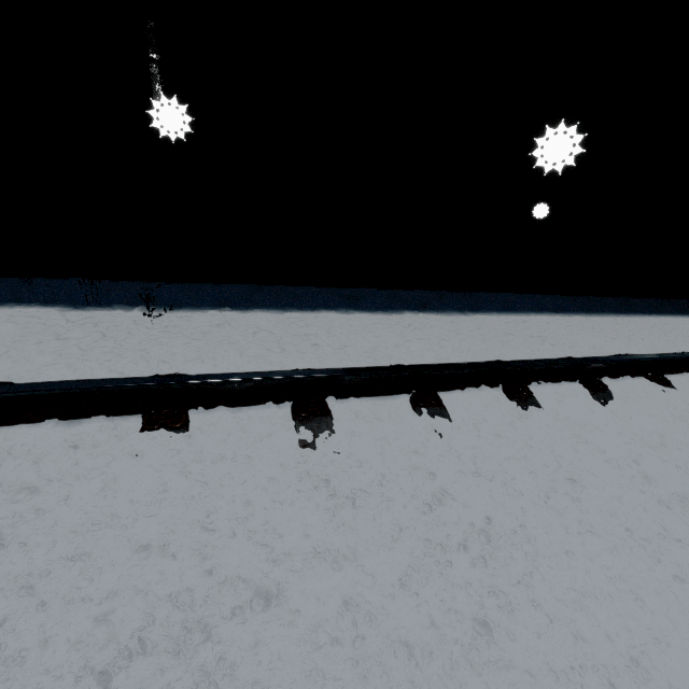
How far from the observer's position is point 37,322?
97.9 inches

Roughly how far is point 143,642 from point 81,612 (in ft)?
0.84

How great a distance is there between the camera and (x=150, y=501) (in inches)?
63.2

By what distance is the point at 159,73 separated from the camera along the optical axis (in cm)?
280

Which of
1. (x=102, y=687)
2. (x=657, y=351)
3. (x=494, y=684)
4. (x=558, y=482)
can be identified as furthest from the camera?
(x=657, y=351)

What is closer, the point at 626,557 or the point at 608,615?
the point at 608,615

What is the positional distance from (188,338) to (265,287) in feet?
3.94

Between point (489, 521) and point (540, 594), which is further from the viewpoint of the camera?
point (489, 521)

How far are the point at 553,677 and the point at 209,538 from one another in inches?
58.6

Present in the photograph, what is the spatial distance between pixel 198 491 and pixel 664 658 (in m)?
2.19

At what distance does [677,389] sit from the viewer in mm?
3254

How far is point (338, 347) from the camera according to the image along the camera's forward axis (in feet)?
9.21

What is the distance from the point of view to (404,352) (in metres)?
2.90

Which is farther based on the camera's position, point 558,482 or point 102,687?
point 558,482

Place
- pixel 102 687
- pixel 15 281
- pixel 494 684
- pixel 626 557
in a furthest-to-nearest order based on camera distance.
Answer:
pixel 15 281 > pixel 626 557 > pixel 494 684 > pixel 102 687

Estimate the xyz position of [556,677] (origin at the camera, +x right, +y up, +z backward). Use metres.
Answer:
(0.82, -1.29, -1.34)

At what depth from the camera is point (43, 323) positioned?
249cm

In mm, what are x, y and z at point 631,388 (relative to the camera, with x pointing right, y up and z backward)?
(2601, -395, -3123)

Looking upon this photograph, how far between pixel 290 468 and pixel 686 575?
215cm

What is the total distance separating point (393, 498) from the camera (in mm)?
1862

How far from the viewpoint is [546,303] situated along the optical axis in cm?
467

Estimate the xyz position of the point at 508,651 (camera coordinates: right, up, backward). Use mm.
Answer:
(667, -1249, -1399)

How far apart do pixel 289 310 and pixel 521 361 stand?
6.88 ft
